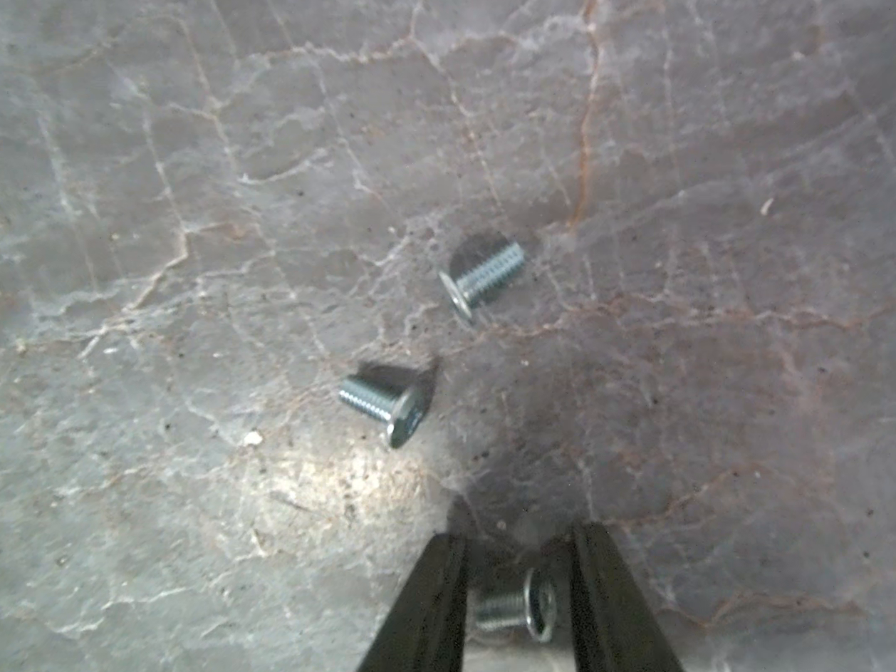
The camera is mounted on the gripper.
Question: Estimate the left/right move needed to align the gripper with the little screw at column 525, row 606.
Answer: Estimate: 0.1cm right.

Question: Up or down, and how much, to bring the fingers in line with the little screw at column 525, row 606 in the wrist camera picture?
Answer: That's 0.9cm down, gripper frame.

